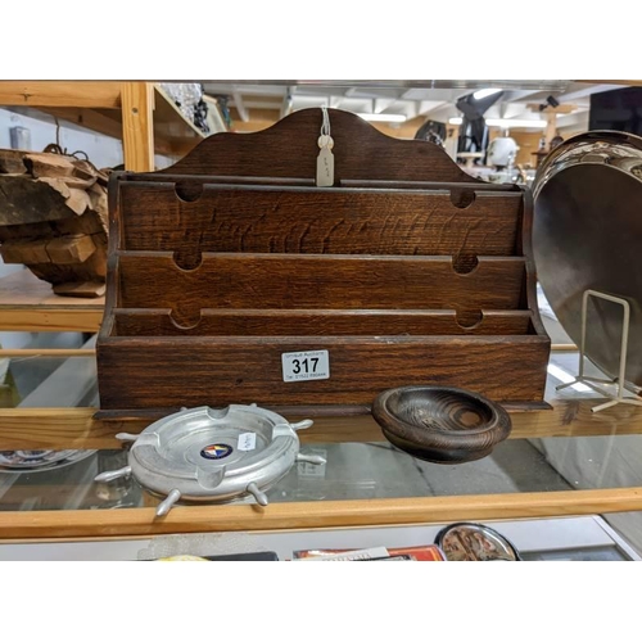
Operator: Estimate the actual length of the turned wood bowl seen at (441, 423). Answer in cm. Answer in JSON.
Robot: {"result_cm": 10}
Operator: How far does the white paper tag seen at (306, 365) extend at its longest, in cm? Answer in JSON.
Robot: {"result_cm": 4}
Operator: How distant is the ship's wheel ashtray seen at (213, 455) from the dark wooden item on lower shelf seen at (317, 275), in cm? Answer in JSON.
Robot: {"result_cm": 17}
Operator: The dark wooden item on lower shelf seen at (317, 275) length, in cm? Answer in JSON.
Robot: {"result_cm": 35}
